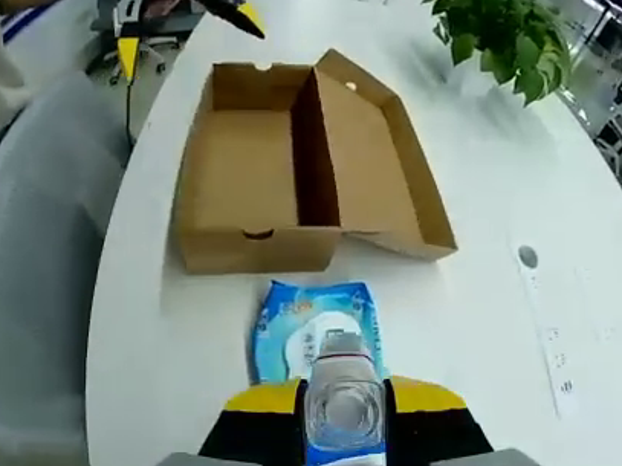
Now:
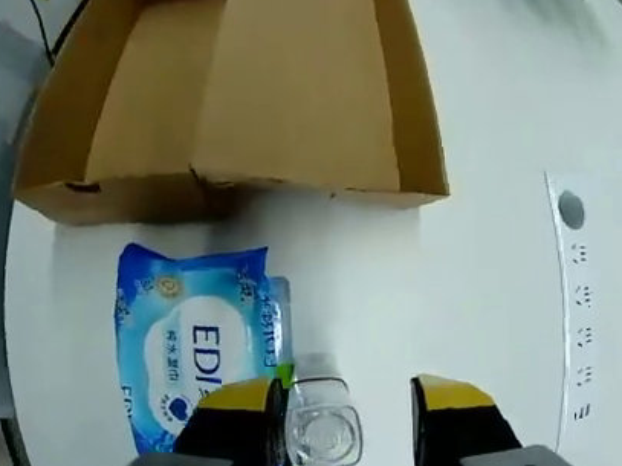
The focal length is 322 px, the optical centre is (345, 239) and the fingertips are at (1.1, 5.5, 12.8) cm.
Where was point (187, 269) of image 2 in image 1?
[318, 295]
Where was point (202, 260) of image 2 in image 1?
[327, 289]
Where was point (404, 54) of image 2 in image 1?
[415, 164]
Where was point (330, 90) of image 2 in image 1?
[382, 187]
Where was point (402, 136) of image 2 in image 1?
[420, 210]
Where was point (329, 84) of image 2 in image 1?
[380, 184]
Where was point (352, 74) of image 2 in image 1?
[388, 177]
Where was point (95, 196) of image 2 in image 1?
[257, 242]
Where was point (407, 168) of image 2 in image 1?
[427, 233]
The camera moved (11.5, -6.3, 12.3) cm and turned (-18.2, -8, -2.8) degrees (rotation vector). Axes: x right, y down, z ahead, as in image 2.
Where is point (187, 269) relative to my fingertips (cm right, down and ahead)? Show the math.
In image 1: (318, 295)
Lens distortion: too large to triangulate
Depth by eye ≈ 18.3 cm
Right of the camera ≈ -9.8 cm
Down from the camera ≈ 1.9 cm
From the fingertips = (right, down, depth) − fingertips = (-9.8, 1.9, 18.3) − (1.1, 5.5, 12.8) = (-10.9, -3.6, 5.5) cm
Between the fingers? no
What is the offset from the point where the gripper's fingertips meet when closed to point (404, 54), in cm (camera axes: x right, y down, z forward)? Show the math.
In image 1: (415, 164)
Lens distortion: large, but it has little effect on this depth
Corrected for the turn = (415, 164) rotated by (18.2, 8, 2.8) degrees = (485, 42)
Disparity in x = 485 − 404 = 81 px
Pixels from centre = 485 − 345 = 140 px
Depth = (focal length × move right − pixels from centre × move ahead) / disparity = (322 × 11.5 − 140 × 12.3) / 81 = (3703 − 1722) / 81 = 1981 / 81 = 24.5 cm
Right of the camera ≈ 5.1 cm
Down from the camera ≈ -16.2 cm
From the fingertips = (right, down, depth) − fingertips = (5.1, -16.2, 24.5) − (1.1, 5.5, 12.8) = (4.0, -21.7, 11.7) cm
Between the fingers? no
